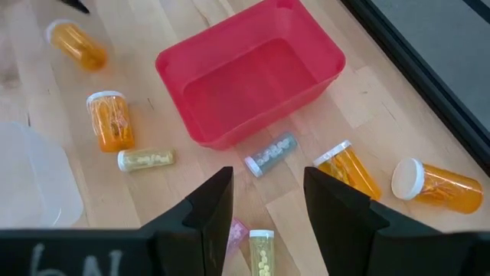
Which side of the orange bottle at (66, 37), right or left as the camera sees it, would you poke so that it slides closer to the white cap at (407, 179)?
left
Excluding the object nearer the left edge of the view, which one remains, the orange bottle at (66, 37) or the white cap at (407, 179)?
the white cap
